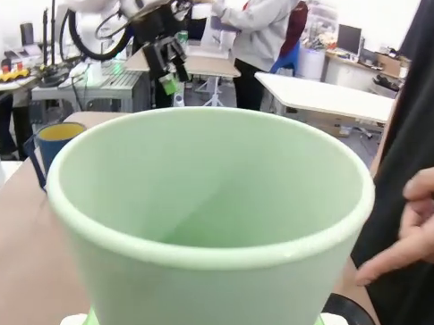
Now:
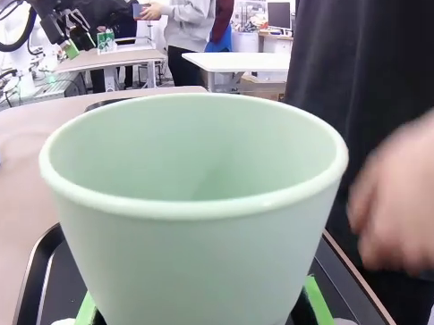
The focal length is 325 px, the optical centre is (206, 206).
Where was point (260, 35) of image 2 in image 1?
[327, 55]
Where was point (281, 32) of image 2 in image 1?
[347, 56]
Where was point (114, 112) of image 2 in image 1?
moved
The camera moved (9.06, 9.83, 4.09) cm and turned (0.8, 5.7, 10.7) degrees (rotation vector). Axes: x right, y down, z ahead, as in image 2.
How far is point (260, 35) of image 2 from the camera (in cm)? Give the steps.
Match in image 1: (327, 55)
Lens distortion: too large to triangulate
Depth by eye ≈ 351.8 cm
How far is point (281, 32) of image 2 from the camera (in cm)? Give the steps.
Match in image 1: (347, 56)
Lens distortion: too large to triangulate
Depth by eye ≈ 341.2 cm
